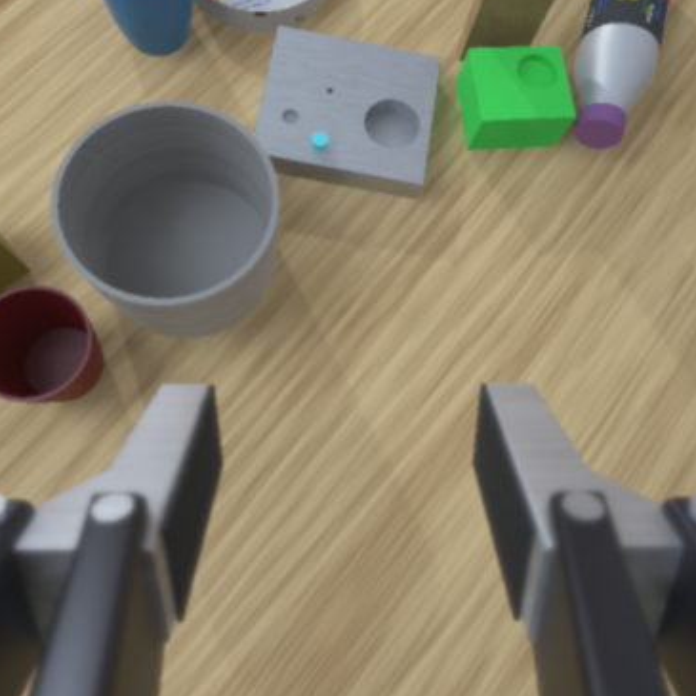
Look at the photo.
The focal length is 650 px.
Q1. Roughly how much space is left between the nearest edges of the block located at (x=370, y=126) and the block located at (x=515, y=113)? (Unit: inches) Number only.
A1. 0.6

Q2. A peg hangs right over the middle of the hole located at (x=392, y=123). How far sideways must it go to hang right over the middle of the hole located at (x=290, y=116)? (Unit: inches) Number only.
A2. 2.5

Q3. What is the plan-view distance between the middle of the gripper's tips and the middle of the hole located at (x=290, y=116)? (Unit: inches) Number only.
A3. 8.7

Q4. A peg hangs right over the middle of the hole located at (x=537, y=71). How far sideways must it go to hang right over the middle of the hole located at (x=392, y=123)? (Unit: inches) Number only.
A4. 3.9

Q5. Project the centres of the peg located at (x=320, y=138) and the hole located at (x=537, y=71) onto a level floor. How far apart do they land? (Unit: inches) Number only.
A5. 5.8

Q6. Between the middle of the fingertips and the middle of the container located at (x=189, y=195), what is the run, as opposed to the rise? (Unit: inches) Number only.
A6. 6.0

